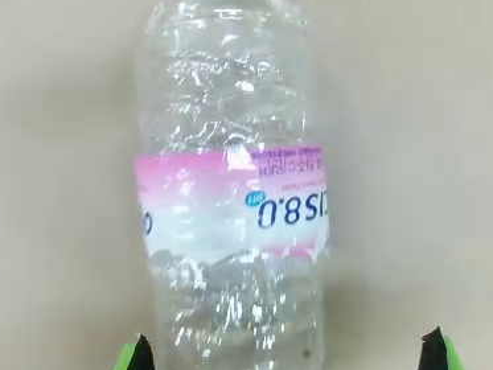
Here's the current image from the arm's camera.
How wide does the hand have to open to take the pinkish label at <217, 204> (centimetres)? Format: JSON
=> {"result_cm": 2.8}
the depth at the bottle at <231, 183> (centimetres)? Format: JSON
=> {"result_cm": 12.5}
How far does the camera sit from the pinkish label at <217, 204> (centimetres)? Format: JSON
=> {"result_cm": 12.6}
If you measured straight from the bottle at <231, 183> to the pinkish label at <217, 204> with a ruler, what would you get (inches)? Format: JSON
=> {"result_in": 0.3}
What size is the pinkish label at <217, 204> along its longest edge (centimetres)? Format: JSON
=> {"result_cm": 5.4}
